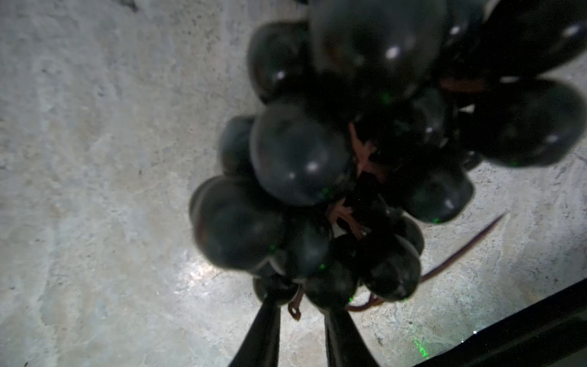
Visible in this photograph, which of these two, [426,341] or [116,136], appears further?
[426,341]

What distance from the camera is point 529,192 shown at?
0.106m

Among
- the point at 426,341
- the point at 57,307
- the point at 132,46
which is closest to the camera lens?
the point at 132,46

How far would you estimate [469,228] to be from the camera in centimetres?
10.8

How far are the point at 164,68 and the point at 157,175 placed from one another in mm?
40

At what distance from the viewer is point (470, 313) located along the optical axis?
12.3cm

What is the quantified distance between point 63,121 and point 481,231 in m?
0.194

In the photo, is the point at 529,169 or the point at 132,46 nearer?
the point at 132,46

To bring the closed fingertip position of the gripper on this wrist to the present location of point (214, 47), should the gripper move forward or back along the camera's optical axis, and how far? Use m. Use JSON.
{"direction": "back", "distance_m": 0.017}

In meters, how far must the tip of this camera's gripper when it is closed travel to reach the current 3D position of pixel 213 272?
0.043

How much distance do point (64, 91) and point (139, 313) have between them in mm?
96

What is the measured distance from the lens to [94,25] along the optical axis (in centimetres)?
7.2

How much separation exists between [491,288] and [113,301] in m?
0.202

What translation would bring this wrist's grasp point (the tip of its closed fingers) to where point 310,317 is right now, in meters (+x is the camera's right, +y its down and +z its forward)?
(0.006, 0.020, 0.018)

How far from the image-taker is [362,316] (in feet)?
0.379

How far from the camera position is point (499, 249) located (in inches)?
4.47

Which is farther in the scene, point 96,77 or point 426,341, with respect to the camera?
point 426,341

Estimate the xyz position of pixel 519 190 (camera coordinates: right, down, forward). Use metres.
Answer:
(0.111, 0.005, 0.105)

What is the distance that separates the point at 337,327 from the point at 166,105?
9.9 centimetres

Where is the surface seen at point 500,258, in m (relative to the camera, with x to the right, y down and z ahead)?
(0.111, 0.041, 0.115)

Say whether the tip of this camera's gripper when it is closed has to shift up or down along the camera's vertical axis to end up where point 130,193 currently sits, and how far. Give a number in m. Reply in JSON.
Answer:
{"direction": "up", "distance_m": 0.045}

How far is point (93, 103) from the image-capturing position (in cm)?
7.8

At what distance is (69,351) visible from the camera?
103 millimetres

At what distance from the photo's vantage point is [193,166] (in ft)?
0.286

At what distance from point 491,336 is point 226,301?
0.537 ft

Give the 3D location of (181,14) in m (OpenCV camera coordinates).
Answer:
(-0.043, -0.056, 0.074)

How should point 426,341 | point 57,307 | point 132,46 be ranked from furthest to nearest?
point 426,341 > point 57,307 > point 132,46
